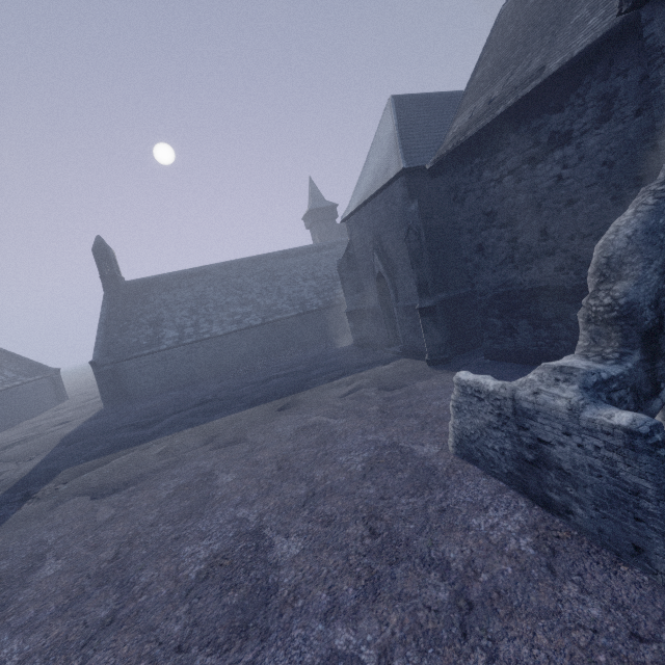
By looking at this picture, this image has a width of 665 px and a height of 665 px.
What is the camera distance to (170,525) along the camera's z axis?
6.51 metres

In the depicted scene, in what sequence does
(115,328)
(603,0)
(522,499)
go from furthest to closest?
(115,328)
(603,0)
(522,499)

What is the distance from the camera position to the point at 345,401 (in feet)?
37.1

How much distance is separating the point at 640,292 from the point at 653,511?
249cm

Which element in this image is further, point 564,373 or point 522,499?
point 522,499

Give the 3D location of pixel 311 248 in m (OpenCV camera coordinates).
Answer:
(-2.13, -8.35, 33.19)

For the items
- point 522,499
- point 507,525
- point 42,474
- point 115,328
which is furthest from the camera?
point 115,328

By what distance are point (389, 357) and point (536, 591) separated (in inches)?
502

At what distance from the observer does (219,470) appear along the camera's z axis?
27.7ft

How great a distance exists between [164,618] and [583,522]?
5.45 meters

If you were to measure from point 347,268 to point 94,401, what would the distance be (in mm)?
23581

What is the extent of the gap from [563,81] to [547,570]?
30.8 feet

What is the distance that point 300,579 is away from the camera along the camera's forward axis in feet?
14.6

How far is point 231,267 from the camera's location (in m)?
30.7

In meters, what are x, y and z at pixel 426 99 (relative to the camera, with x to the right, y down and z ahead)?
(4.66, -11.56, 16.48)

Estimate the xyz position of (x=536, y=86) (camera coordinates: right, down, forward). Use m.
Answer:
(4.87, -5.86, 7.93)

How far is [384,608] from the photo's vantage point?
3771 mm

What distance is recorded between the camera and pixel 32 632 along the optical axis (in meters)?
4.71

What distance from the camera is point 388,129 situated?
51.1ft

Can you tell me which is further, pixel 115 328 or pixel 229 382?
pixel 115 328

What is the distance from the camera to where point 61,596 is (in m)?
5.27

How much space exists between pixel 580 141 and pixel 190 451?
1297 cm

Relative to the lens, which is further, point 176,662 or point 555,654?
point 176,662
